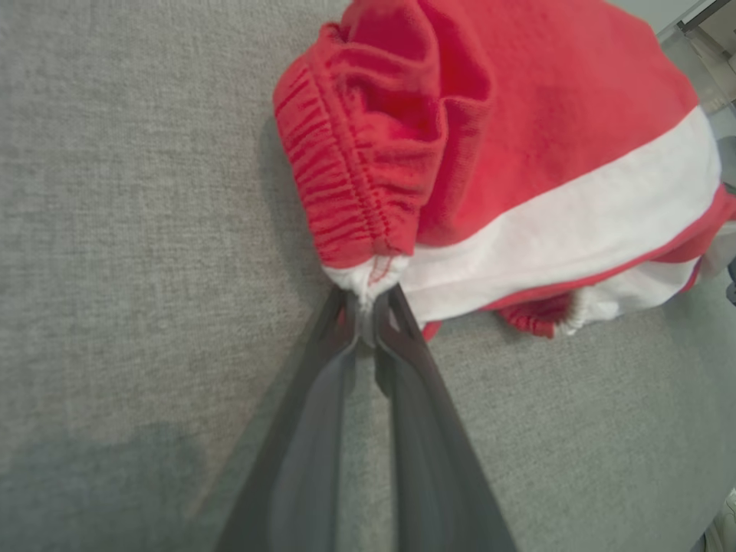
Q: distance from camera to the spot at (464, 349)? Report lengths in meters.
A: Its depth is about 0.123m.
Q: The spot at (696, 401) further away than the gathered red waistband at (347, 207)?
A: Yes
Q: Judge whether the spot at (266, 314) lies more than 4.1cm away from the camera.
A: Yes
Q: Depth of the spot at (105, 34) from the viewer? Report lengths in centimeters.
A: Looks like 9.4cm.
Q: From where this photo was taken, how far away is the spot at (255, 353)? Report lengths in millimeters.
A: Close to 90mm.
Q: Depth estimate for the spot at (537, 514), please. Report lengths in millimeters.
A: 120mm from the camera.
